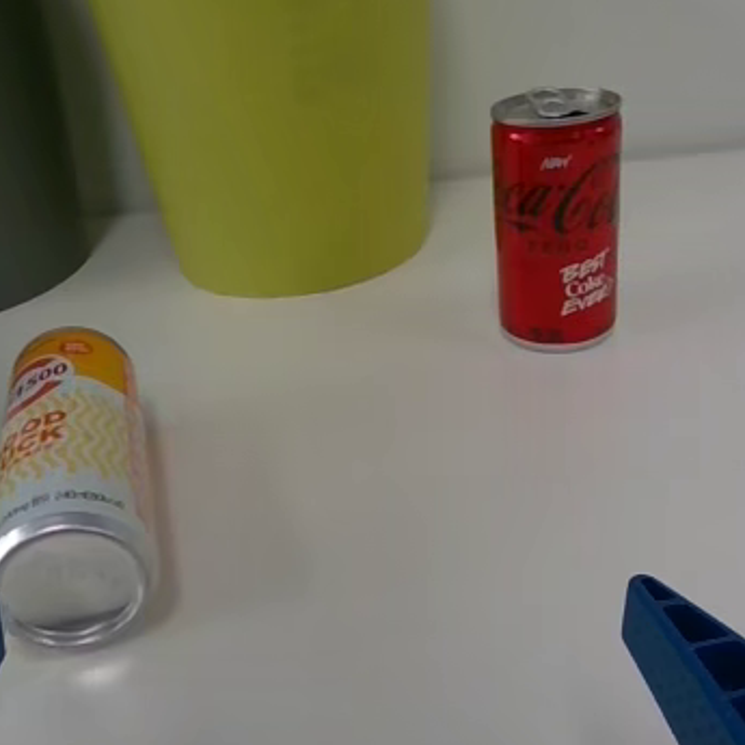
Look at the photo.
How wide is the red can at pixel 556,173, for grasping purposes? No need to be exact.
Approx. 5 cm
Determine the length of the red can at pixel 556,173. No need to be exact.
Approx. 11 cm
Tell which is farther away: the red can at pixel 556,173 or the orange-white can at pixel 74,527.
The red can
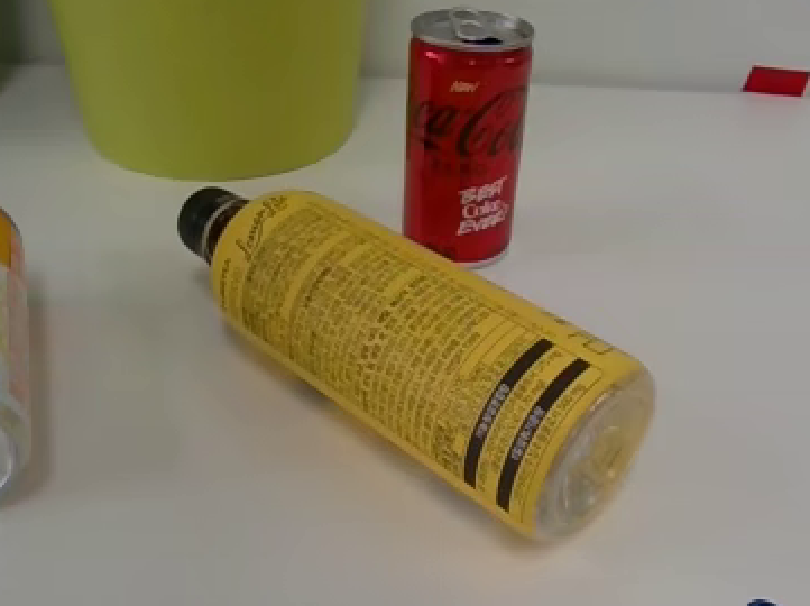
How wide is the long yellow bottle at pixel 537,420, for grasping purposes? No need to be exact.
Approx. 6 cm
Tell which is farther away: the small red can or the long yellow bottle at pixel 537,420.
The small red can
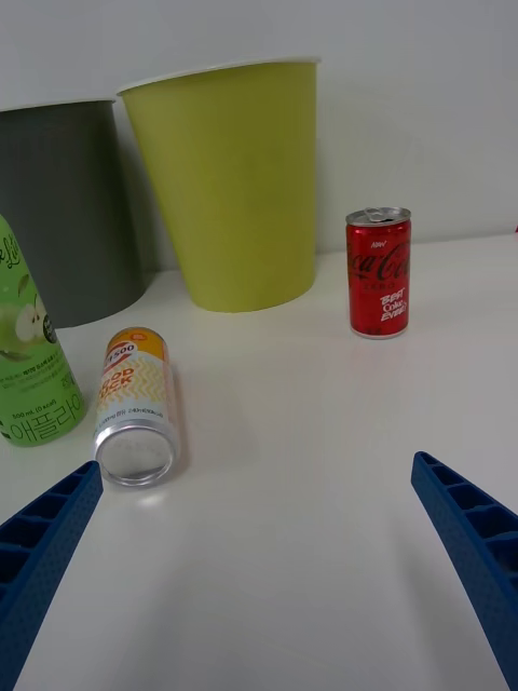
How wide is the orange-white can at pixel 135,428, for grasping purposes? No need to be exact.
Approx. 5 cm
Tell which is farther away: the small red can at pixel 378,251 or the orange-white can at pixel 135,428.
The small red can
